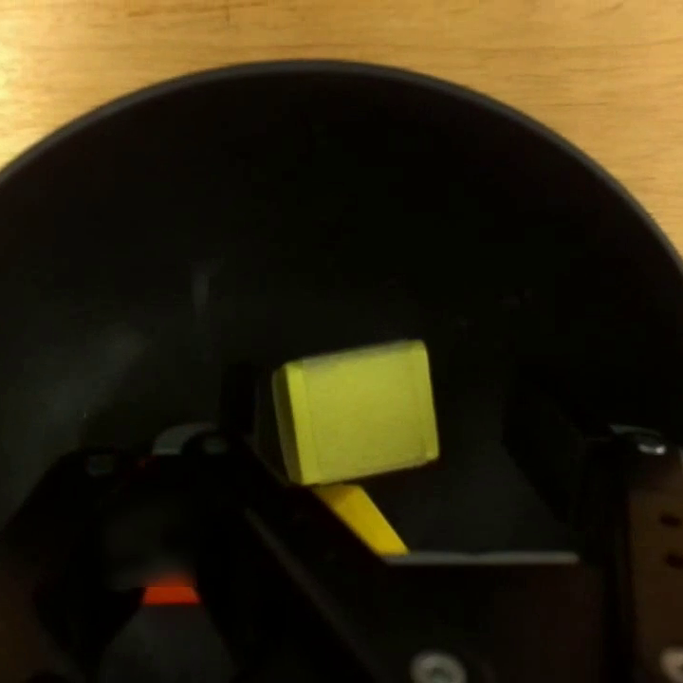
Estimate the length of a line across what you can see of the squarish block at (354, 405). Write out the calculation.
Real span ≈ 3.1 cm
Edges: (345, 350), (366, 477)
Span in pixels = √((366 − 345)² + (477 − 350)²) = 129 px
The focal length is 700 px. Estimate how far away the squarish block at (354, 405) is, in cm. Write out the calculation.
Depth = focal length × real span ÷ span in pixels = 700 × 3.1 ÷ 129 = 16.8 cm
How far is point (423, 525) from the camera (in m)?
0.197
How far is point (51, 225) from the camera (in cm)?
14.0
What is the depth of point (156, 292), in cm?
17.8
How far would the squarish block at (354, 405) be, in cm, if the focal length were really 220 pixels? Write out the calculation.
Depth = focal length × real span ÷ span in pixels = 220 × 3.1 ÷ 129 = 5.3 cm
